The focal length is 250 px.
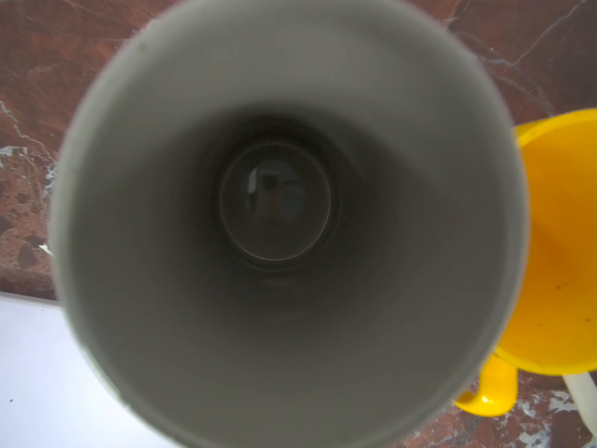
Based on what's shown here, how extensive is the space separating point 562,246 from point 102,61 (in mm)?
271

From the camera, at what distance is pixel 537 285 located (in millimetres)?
129

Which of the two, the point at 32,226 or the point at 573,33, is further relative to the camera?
the point at 573,33

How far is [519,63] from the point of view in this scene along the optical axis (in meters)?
0.18

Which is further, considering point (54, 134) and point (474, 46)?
point (474, 46)

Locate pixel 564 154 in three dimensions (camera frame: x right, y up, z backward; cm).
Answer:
(10.2, 2.5, -10.8)

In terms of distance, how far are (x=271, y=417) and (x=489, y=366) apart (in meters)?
0.10

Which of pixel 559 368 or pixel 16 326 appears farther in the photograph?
pixel 16 326

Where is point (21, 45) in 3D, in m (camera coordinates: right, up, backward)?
(-0.178, 0.107, -0.146)

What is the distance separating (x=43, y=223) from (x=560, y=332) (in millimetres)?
285

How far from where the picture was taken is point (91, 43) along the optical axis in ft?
0.49

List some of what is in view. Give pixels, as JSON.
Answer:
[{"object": "yellow mug", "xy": [579, 240]}]

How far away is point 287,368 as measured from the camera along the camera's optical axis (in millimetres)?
69

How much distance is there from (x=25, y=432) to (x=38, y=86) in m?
0.24

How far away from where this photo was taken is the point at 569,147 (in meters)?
0.10

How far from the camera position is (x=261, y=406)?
0.186 ft

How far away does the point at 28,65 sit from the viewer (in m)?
0.15

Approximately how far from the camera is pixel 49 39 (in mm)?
147
